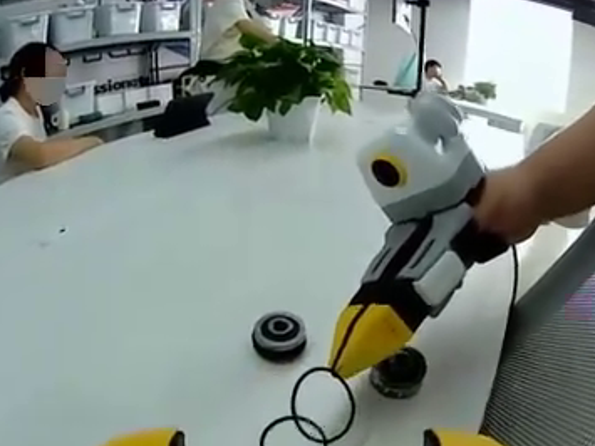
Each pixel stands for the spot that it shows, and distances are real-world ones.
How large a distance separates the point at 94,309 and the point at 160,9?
2340mm

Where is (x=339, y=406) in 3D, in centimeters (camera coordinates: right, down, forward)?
(2.8, 12.8, 22.3)

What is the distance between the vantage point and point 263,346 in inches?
10.13

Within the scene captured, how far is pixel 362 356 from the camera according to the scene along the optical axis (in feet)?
0.61

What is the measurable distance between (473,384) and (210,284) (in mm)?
271

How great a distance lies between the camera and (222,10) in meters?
1.29

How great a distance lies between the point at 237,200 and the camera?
0.57m

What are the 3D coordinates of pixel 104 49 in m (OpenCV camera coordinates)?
(-1.426, -1.335, 2.133)

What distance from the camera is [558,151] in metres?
0.23

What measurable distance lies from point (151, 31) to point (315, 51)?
1747 millimetres

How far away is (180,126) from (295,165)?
54.5cm

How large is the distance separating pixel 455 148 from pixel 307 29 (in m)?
3.46

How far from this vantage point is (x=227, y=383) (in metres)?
0.24

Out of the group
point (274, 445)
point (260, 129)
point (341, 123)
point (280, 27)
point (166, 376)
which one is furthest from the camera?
point (280, 27)

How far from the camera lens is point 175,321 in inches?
12.05

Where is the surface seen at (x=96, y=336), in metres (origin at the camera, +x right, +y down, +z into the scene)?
(-0.192, 0.099, 0.284)

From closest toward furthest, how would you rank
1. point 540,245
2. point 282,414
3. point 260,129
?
point 282,414 < point 540,245 < point 260,129

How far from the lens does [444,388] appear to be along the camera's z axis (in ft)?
0.77

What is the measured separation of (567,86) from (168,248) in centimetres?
508.9

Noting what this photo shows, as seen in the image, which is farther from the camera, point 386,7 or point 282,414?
point 386,7

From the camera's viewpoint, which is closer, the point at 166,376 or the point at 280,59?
the point at 166,376

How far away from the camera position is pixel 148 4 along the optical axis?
6.176 ft

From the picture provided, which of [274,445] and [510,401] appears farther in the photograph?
[510,401]
